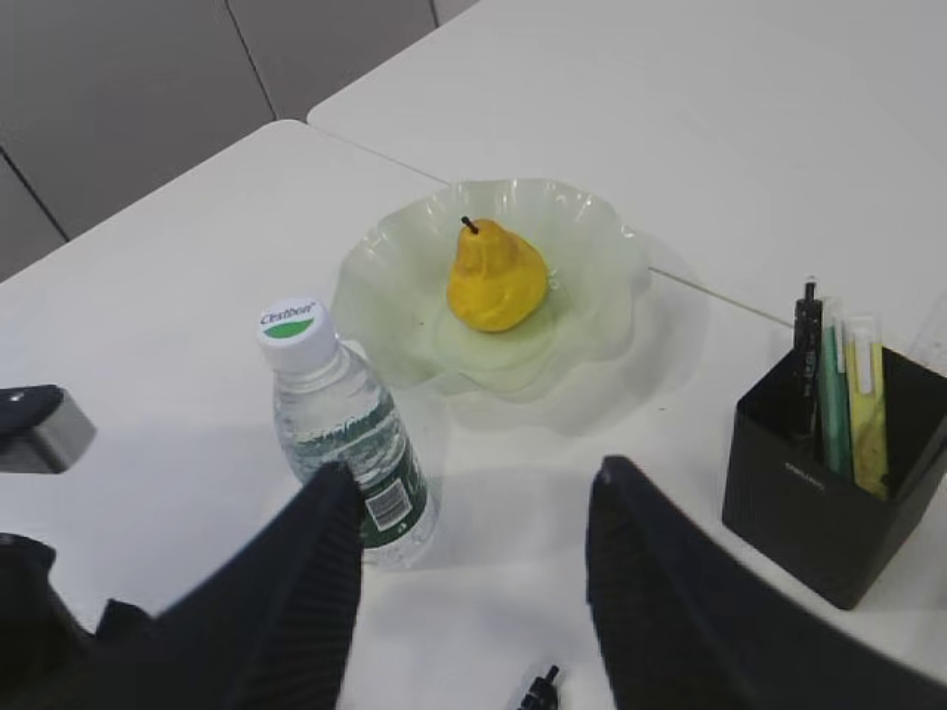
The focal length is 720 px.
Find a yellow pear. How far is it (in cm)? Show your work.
Location: (497, 274)
Endpoints: (487, 332), (509, 231)
Size in pixels = sqrt((509 - 487)^2 + (332 - 231)^2) = 103 px
True size: about 7.3 cm
Depth = focal length * true size / size in pixels = 720 * 7.3 / 103 = 51.0 cm
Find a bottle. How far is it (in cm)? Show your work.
Location: (333, 410)
Endpoints: (288, 457), (397, 412)
Size in pixels = sqrt((397 - 288)^2 + (457 - 412)^2) = 118 px
True size: about 5.6 cm
Depth = focal length * true size / size in pixels = 720 * 5.6 / 118 = 34.2 cm
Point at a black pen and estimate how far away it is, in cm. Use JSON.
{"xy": [807, 329], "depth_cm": 33.8}
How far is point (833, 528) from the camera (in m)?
0.324
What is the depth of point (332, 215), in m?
0.687
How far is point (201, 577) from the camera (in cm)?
43.8
